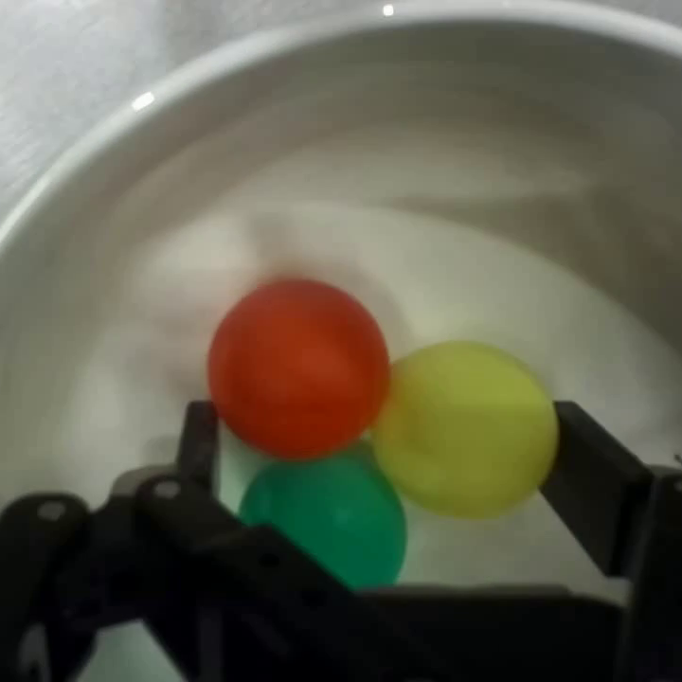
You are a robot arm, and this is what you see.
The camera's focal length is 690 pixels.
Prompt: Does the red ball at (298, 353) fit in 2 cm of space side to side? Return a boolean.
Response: False

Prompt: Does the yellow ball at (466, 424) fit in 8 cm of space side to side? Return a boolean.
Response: True

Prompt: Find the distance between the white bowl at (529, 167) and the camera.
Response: ~13.5 cm.

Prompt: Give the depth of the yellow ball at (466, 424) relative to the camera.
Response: ~15.6 cm.

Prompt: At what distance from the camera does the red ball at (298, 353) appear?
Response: ~15.0 cm.

